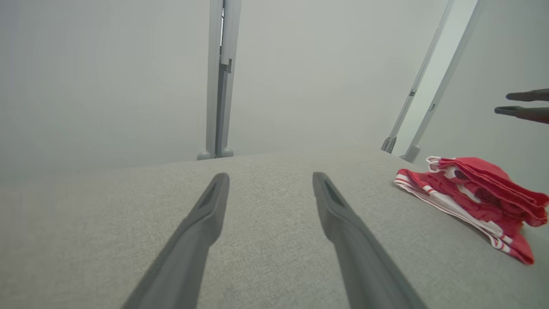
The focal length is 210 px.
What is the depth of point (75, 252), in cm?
16.1
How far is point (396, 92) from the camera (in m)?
1.044
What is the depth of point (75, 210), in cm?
20.1
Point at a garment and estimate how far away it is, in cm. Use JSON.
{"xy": [472, 201], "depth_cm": 30.6}
